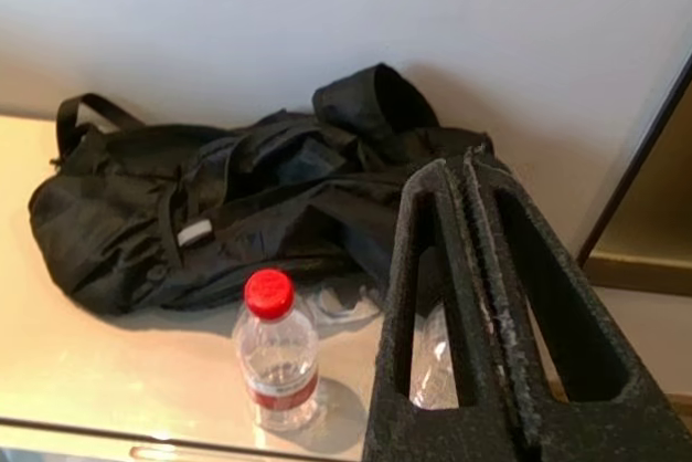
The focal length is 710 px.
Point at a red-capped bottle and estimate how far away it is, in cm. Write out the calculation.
Pixel: (276, 348)
Opposite edges: (241, 360), (319, 338)
Span in pixels = √((319 - 241)² + (360 - 338)²) = 81 px
True span ≈ 5.9 cm
Distance from the camera = focal length · true span / span in pixels = 710 · 5.9 / 81 = 51.7 cm
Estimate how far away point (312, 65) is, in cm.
70.4
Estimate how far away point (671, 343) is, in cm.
123.0
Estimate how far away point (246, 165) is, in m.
0.663
